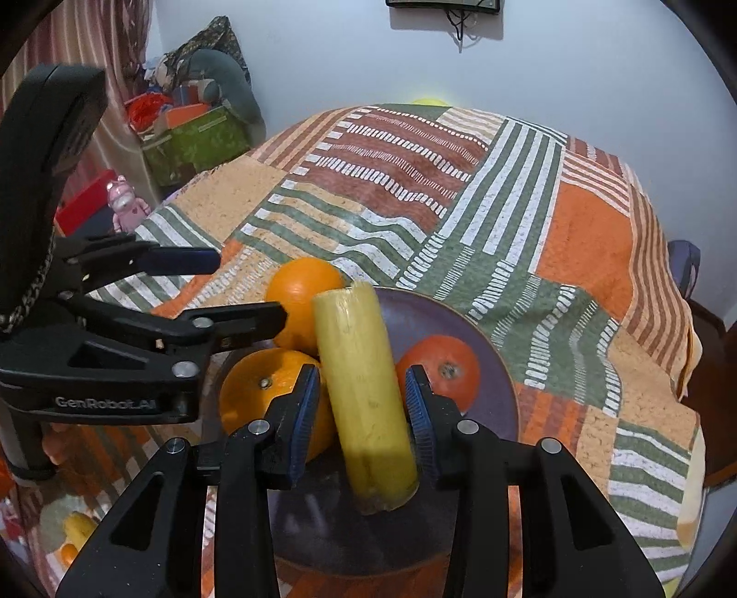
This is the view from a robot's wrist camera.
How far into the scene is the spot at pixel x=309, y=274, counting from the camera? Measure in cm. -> approximately 15.6 cm
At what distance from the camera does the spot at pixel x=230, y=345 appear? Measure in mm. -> approximately 103 mm
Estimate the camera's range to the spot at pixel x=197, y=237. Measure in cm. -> approximately 28.8 cm
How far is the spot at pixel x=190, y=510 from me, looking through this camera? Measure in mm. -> approximately 46 mm
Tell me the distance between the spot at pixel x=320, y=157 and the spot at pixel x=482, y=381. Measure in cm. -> approximately 30.7 cm
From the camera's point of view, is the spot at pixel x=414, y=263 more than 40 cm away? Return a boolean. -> false
